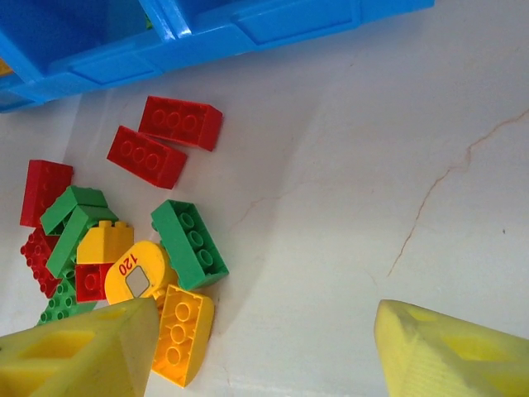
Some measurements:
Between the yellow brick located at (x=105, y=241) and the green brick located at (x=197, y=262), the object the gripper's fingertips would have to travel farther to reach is the yellow brick.
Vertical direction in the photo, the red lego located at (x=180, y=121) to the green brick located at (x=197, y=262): down.
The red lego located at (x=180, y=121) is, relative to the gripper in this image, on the left.
